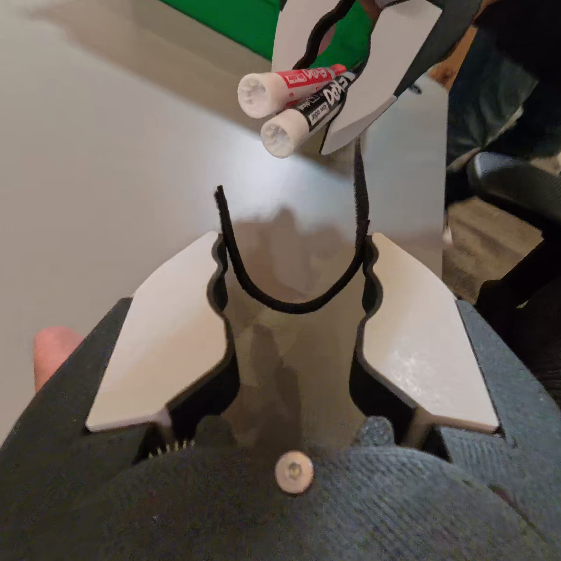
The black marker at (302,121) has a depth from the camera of 6 inches.
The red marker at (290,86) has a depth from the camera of 6 inches.
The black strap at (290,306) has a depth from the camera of 6 inches.
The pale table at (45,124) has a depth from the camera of 8 inches.
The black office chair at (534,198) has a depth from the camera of 11 inches.
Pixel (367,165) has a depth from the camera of 12 inches.
